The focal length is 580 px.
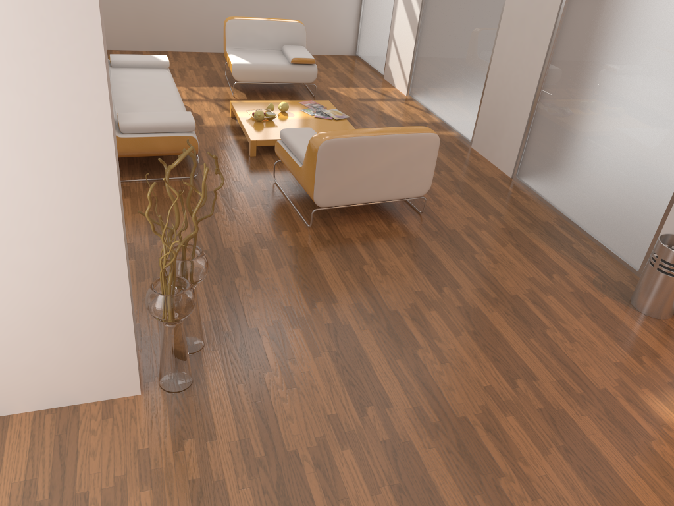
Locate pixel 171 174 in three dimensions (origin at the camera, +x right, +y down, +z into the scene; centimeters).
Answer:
(-127, -60, 447)

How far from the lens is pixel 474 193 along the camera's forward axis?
186 inches

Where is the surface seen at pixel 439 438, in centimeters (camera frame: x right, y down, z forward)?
(45, 81, 254)

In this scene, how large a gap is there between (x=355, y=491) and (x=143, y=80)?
4.22m

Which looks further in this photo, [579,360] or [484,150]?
[484,150]

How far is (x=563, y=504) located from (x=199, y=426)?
1.51 metres

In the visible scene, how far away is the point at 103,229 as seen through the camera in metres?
2.11

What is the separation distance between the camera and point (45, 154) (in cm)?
191

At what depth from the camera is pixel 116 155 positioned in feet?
6.83

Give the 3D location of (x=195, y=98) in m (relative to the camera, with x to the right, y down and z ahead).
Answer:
(-1.46, -1.59, 6.02)

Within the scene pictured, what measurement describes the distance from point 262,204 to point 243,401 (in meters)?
1.89

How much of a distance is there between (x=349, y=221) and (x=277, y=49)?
3.31 m

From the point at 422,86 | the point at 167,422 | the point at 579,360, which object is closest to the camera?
the point at 167,422

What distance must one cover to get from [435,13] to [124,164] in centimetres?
359

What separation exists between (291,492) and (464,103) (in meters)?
4.45

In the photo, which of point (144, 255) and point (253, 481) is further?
point (144, 255)

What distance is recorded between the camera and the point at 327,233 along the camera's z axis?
3.95 meters

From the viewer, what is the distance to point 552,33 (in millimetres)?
4445

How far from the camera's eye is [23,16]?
169cm

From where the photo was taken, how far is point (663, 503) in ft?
7.78

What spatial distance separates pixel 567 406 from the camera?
278cm

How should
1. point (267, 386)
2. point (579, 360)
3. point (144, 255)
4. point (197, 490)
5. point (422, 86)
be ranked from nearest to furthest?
point (197, 490)
point (267, 386)
point (579, 360)
point (144, 255)
point (422, 86)

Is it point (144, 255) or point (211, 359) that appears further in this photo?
point (144, 255)
